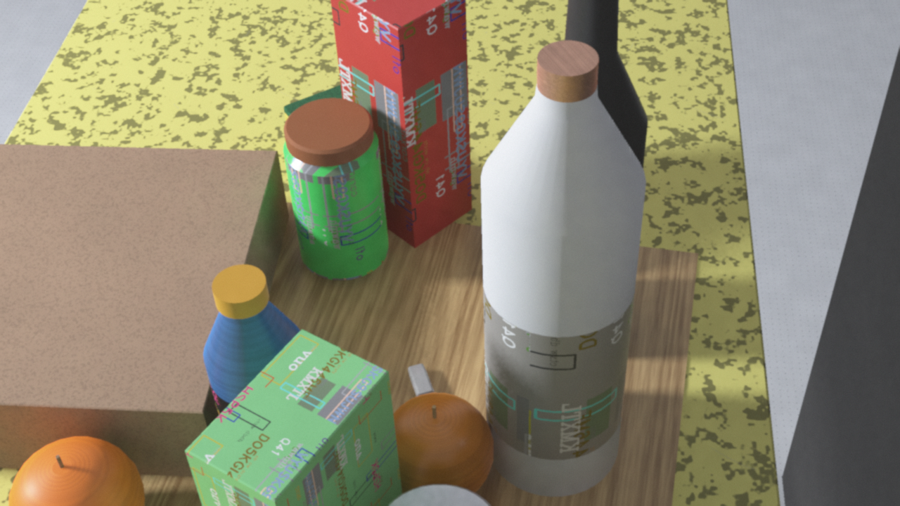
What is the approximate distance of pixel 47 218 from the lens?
2.877 ft

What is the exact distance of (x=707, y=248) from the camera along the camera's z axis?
0.932m

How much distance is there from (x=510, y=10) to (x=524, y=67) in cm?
9.6

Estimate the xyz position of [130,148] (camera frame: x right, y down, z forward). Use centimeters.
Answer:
(-24.8, -8.1, 93.1)

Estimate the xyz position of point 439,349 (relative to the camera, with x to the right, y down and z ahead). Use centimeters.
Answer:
(-0.8, 7.0, 86.6)

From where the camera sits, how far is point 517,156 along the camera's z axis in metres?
0.612

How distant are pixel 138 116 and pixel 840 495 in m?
0.933

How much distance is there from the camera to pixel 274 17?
1183 millimetres

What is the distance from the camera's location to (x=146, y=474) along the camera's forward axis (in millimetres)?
795

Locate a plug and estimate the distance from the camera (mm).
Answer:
[420, 379], 836 mm

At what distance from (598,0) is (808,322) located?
1.501m

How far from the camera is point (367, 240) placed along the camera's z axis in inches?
35.15

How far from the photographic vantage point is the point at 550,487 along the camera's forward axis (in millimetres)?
766

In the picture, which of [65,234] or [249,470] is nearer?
[249,470]

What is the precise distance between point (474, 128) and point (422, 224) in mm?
152

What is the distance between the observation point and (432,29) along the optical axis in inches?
32.39

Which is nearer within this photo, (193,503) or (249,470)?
(249,470)

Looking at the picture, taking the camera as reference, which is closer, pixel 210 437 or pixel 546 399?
pixel 210 437
